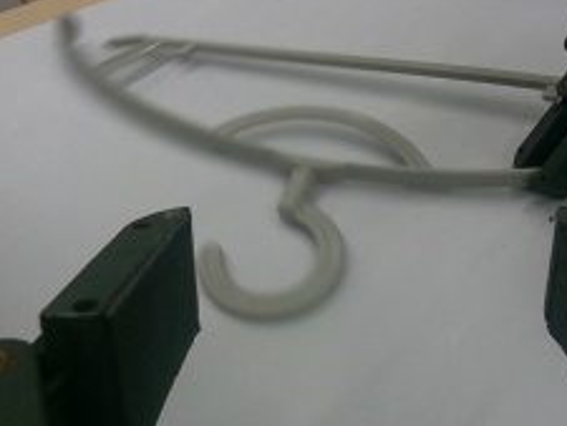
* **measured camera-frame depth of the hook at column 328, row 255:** 25 cm
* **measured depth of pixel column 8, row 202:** 29 cm
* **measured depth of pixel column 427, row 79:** 35 cm
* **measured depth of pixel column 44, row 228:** 27 cm
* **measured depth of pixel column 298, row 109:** 33 cm
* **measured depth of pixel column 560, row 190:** 25 cm
